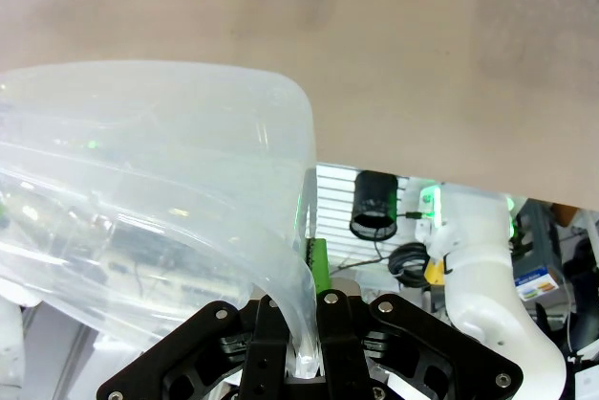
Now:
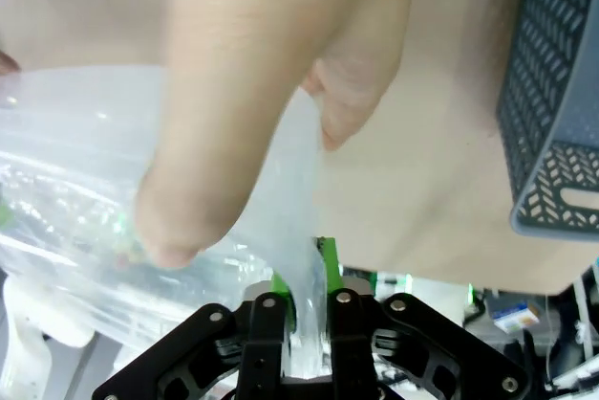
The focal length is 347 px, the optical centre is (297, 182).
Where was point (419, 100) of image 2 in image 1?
out of view
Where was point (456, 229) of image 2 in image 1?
[512, 91]
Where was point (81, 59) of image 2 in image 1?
out of view
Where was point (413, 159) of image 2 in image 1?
out of view
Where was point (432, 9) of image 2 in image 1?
out of view
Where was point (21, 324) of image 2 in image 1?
out of view
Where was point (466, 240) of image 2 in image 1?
[525, 112]
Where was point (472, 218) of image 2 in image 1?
[532, 73]
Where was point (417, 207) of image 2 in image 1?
[462, 50]
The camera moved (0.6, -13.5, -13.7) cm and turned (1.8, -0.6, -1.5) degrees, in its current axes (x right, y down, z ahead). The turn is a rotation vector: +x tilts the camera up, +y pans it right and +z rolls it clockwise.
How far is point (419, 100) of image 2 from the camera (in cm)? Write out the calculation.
In image 1: out of view, so can't triangulate
Depth ≈ 30.7 cm
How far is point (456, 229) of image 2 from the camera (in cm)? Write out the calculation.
In image 1: (512, 91)
Lens distortion: too large to triangulate
Depth ≈ 42.1 cm
